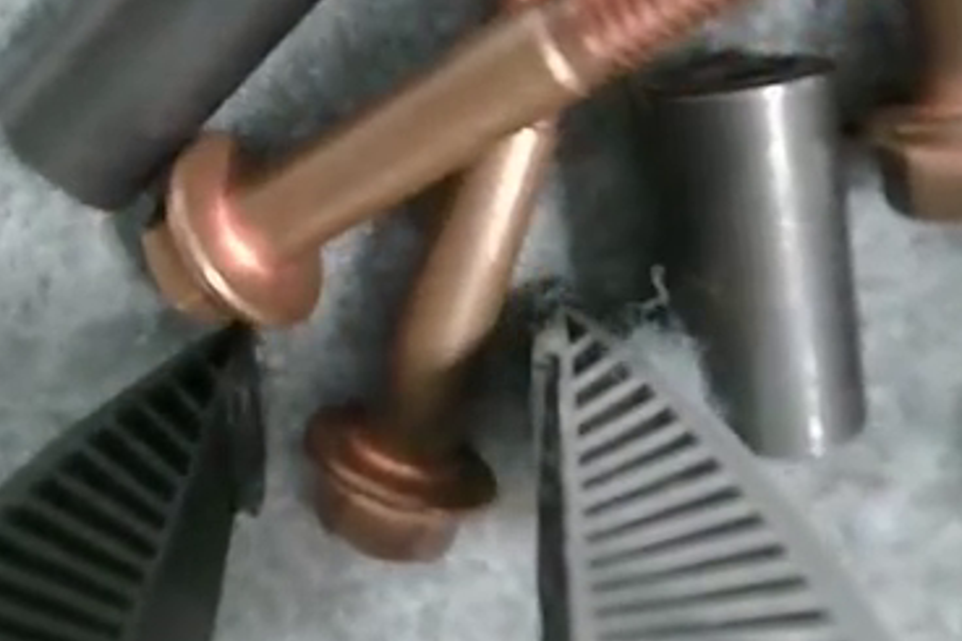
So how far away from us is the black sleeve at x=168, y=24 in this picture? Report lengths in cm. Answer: ~10.8 cm.
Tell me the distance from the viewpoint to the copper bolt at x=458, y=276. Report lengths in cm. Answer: ~11.0 cm.
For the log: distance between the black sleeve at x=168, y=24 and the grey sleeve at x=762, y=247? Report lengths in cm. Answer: ~5.5 cm.
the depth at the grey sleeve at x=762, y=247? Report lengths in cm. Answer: ~9.7 cm.
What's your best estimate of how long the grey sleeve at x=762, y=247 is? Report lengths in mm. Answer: ~36 mm.
